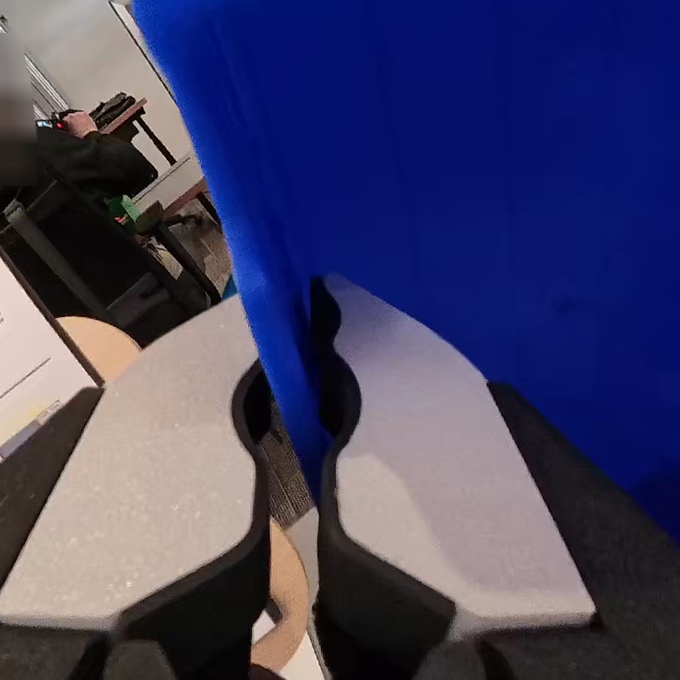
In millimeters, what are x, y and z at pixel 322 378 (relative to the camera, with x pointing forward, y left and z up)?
(113, 4, -7)

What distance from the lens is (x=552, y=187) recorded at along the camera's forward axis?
7.61 inches

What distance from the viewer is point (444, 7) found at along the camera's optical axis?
0.509 ft

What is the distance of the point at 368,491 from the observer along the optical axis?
0.078 meters

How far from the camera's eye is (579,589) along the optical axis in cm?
6.8

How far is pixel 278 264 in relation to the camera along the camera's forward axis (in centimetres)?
9.3

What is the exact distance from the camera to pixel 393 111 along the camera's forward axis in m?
0.168

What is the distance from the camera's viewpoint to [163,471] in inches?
3.09

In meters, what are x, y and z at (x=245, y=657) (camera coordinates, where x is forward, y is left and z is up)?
(0.312, 0.050, -0.163)

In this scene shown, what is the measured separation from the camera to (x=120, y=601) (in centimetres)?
6.3

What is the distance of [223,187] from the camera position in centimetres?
8.5

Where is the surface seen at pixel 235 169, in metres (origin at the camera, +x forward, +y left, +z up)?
(0.084, 0.015, 0.024)
